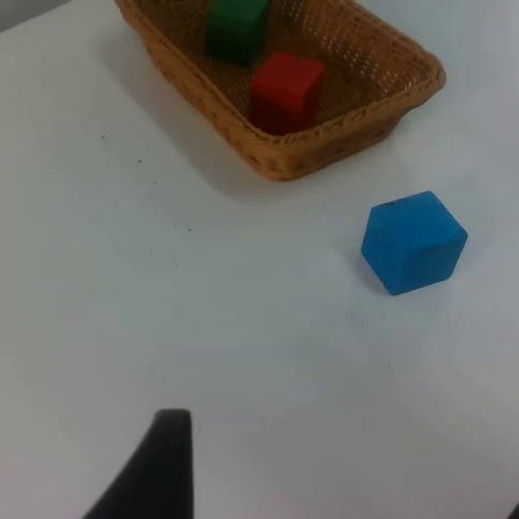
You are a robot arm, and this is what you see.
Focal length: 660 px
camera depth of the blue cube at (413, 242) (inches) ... 18.2
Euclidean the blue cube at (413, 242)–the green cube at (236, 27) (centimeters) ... 29.5
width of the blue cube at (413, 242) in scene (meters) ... 0.076
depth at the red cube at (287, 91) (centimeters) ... 55.6
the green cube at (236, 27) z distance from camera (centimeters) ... 63.2
